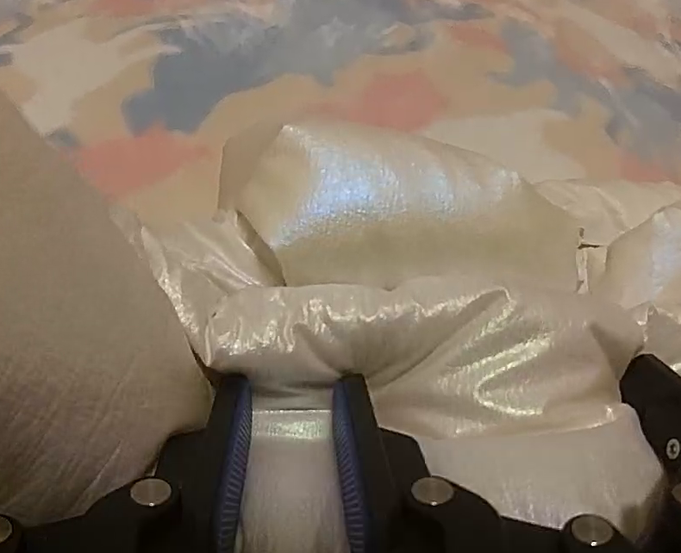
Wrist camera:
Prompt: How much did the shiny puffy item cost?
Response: Can't tell from the photo.

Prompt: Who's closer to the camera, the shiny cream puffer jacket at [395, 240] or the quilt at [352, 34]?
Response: the shiny cream puffer jacket

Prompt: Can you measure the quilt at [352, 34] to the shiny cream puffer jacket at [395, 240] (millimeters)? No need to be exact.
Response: 215 mm

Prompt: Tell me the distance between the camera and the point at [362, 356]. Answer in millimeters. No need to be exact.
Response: 132 mm

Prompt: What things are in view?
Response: A shiny puffy item, a plain beige fabric-like surface on the left, a patterned cloth behind them, and black gripper fingers with blue pads.

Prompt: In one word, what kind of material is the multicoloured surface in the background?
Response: Fabric

